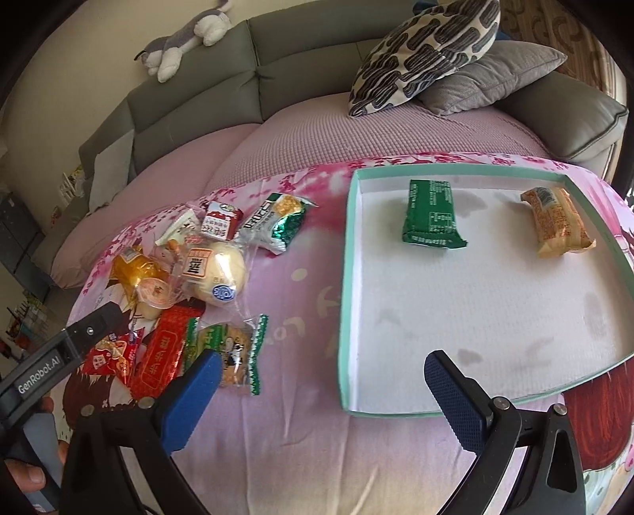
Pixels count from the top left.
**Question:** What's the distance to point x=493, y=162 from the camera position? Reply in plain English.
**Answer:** Somewhere near 24.1 cm.

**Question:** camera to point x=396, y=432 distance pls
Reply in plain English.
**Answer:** It's roughly 12.1 cm from the lens.

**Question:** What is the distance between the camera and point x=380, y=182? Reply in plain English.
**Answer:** 24.5 cm, roughly.

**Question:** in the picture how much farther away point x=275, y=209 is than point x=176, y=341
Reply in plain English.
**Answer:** My estimate is 4.8 cm.

